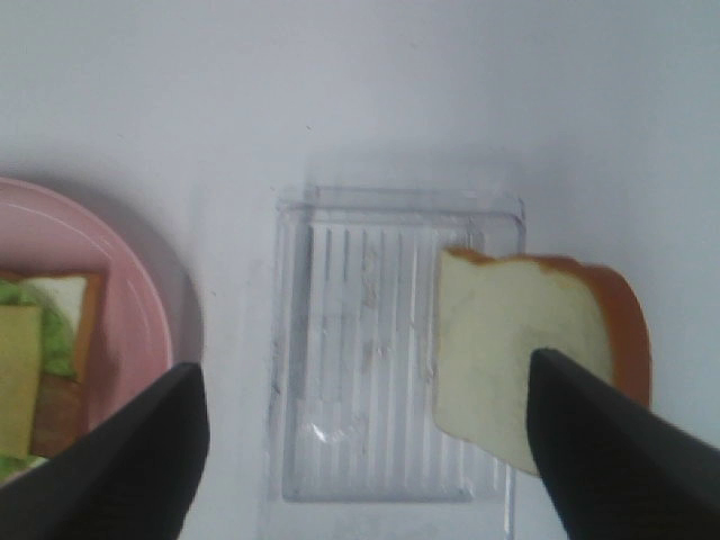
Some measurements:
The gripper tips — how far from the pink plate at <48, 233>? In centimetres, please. 28.4 cm.
